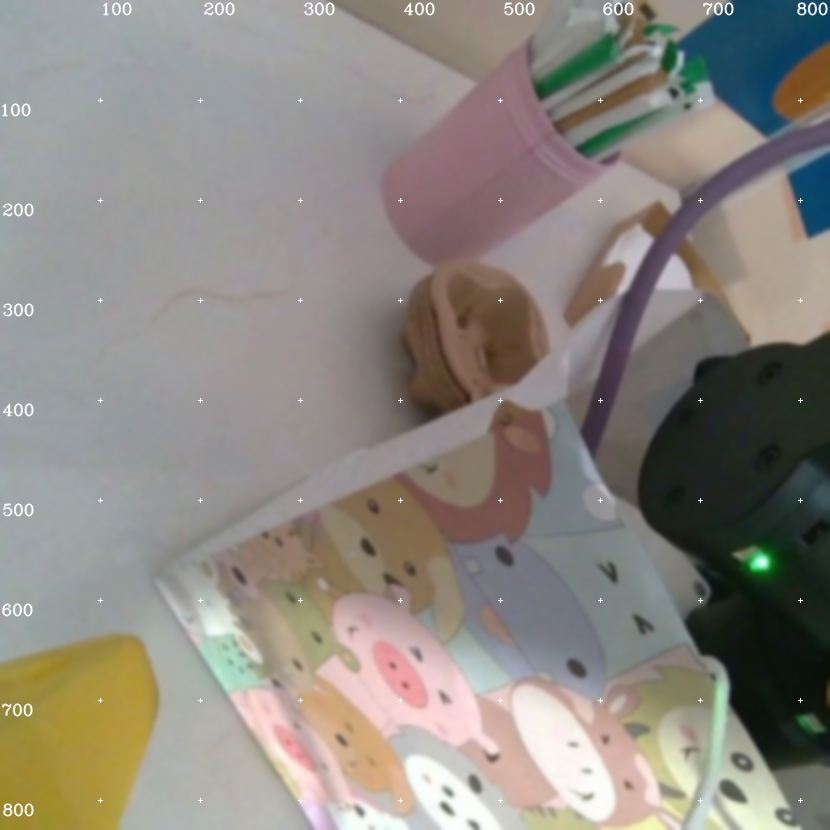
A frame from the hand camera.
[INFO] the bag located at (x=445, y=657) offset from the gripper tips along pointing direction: 9.2cm
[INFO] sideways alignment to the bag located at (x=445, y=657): Left by 1.3cm
